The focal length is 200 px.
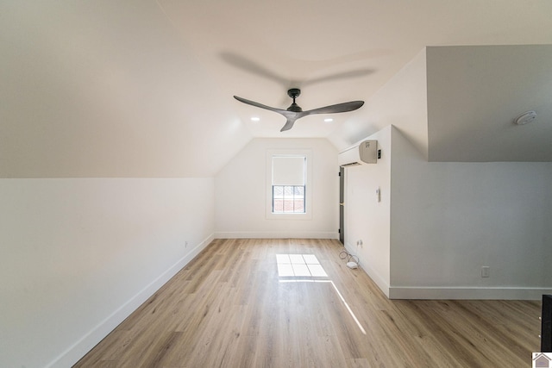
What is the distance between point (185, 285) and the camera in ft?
9.05

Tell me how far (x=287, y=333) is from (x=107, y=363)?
147cm

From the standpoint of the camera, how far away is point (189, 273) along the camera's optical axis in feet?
10.2

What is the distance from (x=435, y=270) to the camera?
2455mm

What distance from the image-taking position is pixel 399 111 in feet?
7.40

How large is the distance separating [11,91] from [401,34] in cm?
231

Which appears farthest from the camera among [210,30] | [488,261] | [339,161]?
[339,161]

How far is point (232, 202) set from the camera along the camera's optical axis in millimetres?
5008

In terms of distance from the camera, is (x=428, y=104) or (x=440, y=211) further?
(x=440, y=211)

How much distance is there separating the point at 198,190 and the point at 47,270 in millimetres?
2674

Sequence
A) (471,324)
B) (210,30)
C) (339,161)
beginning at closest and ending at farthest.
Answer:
1. (210,30)
2. (471,324)
3. (339,161)

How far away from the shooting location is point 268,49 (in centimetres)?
164

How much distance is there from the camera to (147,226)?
2.53 metres

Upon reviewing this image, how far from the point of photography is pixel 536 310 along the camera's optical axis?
2.21 metres

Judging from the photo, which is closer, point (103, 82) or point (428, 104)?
point (103, 82)

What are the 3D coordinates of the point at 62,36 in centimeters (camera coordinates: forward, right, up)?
(98, -104, 72)

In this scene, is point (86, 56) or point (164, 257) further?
point (164, 257)

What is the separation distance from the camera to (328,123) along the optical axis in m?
3.61

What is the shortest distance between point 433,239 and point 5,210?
3802mm

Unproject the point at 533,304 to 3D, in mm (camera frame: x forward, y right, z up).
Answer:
(2316, 2954, -1385)

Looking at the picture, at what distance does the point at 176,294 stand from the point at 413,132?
3.46 m

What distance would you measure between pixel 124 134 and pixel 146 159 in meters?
0.51

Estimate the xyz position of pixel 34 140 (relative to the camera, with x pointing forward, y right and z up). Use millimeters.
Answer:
(1192, -1424, 255)
